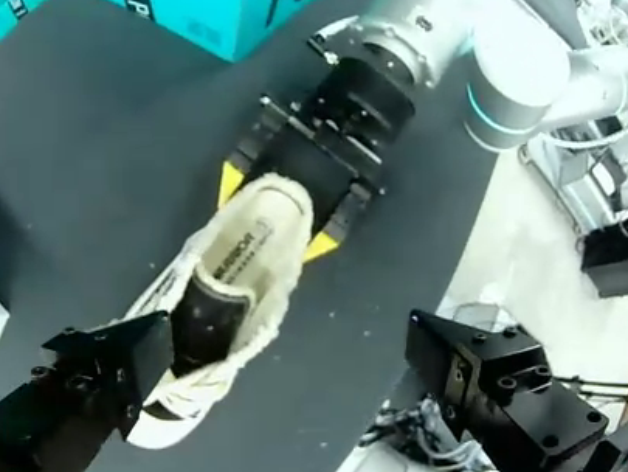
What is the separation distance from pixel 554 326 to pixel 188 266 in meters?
2.043

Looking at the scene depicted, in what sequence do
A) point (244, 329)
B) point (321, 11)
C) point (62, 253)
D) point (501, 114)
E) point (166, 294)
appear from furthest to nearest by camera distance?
1. point (321, 11)
2. point (501, 114)
3. point (62, 253)
4. point (244, 329)
5. point (166, 294)

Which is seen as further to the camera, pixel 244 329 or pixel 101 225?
pixel 101 225

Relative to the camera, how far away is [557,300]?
152.7 cm

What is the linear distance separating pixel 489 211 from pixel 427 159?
123.2cm

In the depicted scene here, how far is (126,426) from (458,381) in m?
0.087

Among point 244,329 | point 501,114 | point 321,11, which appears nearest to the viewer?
point 244,329

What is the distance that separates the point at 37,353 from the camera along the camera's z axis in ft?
0.689

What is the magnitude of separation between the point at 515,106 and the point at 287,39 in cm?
27.5

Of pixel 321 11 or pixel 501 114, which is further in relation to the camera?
pixel 321 11

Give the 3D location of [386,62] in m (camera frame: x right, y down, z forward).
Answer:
(0.065, -0.145, 0.247)

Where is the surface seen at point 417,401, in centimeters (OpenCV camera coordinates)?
(35.5, 56.1, 97.0)

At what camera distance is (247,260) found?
0.267m

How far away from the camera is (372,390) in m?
0.310

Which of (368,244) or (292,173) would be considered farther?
(368,244)

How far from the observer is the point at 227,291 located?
21.5cm

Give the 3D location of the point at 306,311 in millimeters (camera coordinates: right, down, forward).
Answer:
(-7, 71, 302)

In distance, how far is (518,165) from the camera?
61.24 inches

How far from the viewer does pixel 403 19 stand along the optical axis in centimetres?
23.0

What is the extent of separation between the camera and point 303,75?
0.346m

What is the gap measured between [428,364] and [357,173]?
0.650 feet

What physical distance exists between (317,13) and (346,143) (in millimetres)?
250

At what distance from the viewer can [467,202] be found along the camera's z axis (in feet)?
1.292
